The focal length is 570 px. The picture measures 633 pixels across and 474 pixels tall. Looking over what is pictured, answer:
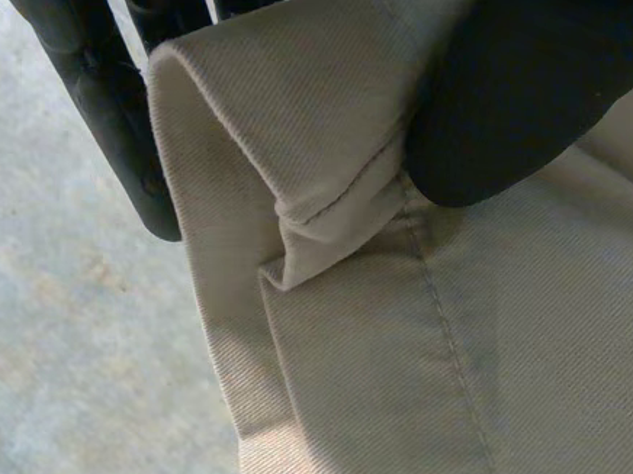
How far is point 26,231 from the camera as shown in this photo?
644mm

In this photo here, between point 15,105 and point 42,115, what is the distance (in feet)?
0.104

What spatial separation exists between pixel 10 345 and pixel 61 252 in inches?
4.53

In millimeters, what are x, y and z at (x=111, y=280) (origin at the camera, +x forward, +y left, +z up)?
(658, 236, -50)

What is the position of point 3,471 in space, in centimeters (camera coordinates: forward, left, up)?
(62.7, 34.2, -25.7)

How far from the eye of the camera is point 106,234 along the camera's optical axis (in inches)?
25.98

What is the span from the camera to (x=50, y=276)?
64.6 centimetres

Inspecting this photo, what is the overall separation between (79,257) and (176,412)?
21.1cm

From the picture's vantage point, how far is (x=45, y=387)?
0.639m

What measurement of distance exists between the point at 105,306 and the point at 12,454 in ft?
0.611

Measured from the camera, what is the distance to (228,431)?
0.675 meters

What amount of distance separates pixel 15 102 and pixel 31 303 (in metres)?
0.230

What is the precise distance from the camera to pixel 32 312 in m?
0.640

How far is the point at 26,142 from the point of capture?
2.128 feet

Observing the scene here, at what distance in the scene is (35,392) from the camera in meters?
0.637

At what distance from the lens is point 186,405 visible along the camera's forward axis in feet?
2.189

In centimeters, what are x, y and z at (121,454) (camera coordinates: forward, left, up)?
(65.1, 22.1, -24.7)
